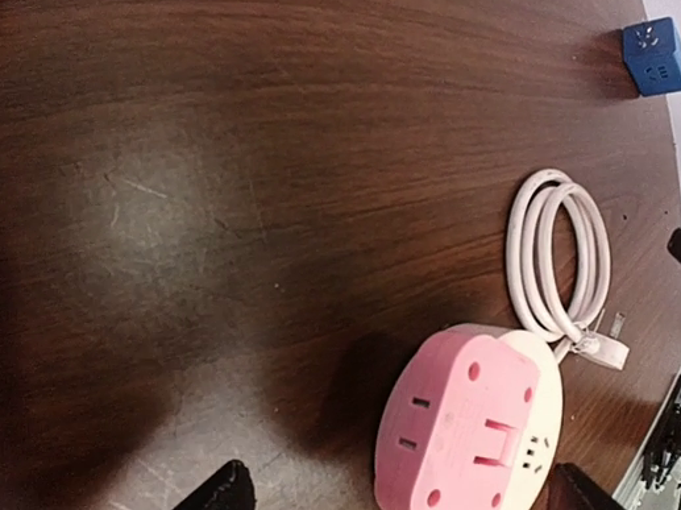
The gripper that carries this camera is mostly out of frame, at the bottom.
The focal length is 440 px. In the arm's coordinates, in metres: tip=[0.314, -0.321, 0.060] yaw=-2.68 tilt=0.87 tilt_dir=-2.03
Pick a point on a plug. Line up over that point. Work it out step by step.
Plug: pixel (464, 436)
Where the gripper would land: (282, 429)
Offset right in the image ≈ 0.037 m
Offset up in the image ≈ 0.002 m
Image right, in the arm's axes = (cos(yaw), sin(yaw)) = (cos(-2.68), sin(-2.68)) = (-0.895, -0.445)
Image up, in the arm's axes = (-sin(yaw), cos(yaw)) = (0.445, -0.895)
Move = offset right × image right + offset up × image up = 0.037 × (-0.895, -0.445) + 0.002 × (0.445, -0.895) = (-0.032, -0.018) m
New position = tip + move = (0.314, -0.321) + (-0.032, -0.018) = (0.282, -0.339) m
Length of the move = √((-0.032)² + (-0.018)²) = 0.037 m
Lined up before the move (within 0.02 m)? 0.037 ≥ 0.02, so no
